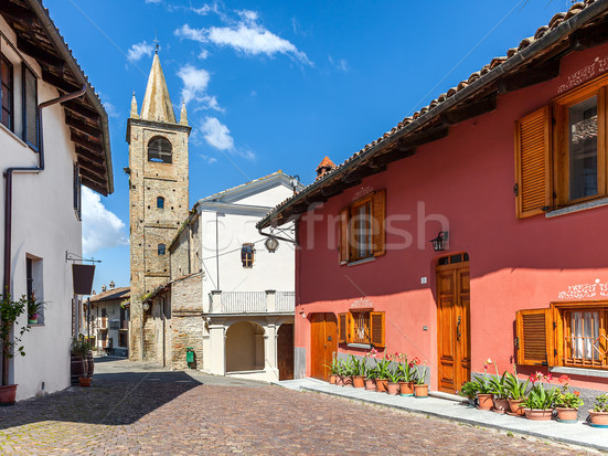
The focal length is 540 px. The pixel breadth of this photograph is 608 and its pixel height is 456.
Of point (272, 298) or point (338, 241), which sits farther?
point (272, 298)

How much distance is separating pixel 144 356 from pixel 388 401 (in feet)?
91.9

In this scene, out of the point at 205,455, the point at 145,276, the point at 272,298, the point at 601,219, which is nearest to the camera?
the point at 205,455

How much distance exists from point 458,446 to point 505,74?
14.6 ft

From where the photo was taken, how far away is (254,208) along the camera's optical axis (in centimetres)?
2790

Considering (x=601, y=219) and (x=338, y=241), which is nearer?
(x=601, y=219)

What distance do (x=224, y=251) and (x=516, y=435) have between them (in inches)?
857

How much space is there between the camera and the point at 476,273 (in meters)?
8.25

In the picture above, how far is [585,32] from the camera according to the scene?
589 centimetres

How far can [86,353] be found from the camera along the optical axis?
1288 centimetres

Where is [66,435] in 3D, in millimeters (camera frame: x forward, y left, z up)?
(5781, 2579, -2255)

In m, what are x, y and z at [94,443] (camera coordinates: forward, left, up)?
(5.51, 2.17, -2.23)

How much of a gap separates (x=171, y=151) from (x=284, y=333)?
1584cm

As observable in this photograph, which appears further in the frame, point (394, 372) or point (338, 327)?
point (338, 327)

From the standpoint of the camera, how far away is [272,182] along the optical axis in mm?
28664

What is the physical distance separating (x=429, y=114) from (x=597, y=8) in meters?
2.85

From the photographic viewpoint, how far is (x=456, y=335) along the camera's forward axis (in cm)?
907

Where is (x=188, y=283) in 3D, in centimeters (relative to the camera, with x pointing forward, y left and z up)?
(2581, 560, -267)

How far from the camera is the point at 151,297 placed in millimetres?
31691

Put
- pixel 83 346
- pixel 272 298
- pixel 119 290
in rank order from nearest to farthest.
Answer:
pixel 83 346 < pixel 272 298 < pixel 119 290

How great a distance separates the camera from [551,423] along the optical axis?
6276mm

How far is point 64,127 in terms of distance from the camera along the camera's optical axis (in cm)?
1182

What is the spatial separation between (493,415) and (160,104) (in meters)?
34.3
